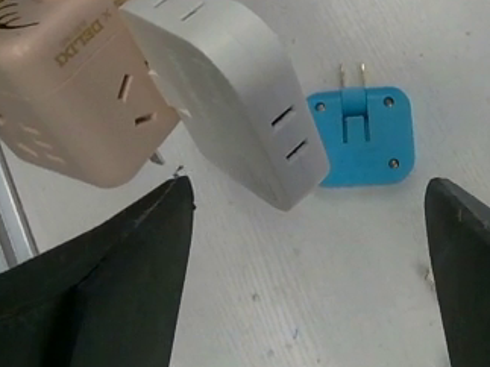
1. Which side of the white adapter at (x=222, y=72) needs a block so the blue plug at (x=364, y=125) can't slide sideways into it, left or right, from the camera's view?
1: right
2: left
1: right
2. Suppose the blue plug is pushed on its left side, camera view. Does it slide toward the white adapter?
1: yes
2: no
2: no
